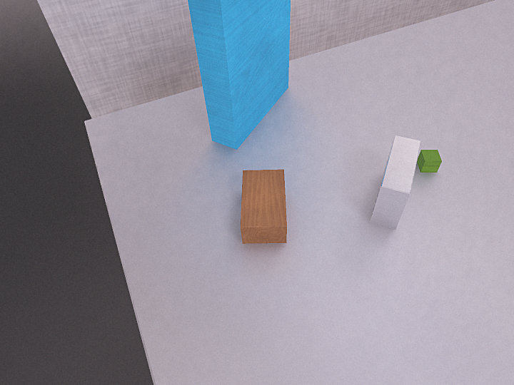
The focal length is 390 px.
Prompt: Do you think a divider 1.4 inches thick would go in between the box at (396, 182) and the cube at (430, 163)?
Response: nope

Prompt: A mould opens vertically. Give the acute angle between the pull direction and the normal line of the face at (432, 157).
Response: 0 deg

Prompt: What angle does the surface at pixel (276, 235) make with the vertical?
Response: 0 deg

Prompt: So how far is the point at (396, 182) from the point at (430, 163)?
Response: 4.1 inches

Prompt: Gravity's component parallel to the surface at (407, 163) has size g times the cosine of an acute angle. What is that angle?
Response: 90 deg

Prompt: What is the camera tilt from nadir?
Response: 40 deg

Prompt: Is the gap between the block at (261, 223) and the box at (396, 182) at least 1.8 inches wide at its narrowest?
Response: yep

